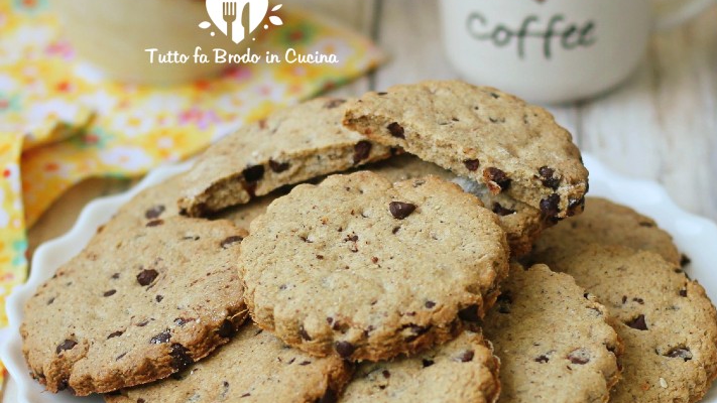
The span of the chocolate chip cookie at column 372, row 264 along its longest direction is 3.2 in.
